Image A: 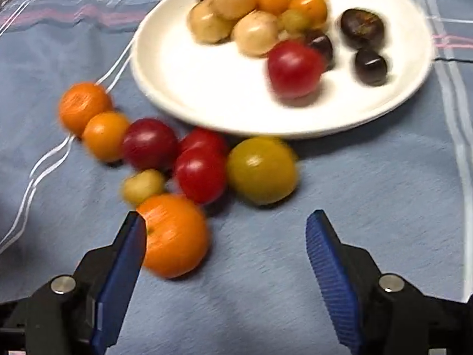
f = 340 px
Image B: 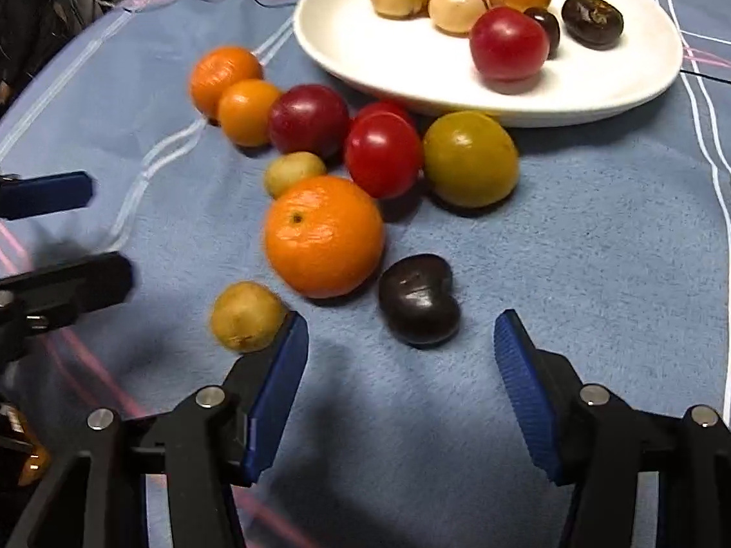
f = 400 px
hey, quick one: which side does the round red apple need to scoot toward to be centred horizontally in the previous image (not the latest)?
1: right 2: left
1

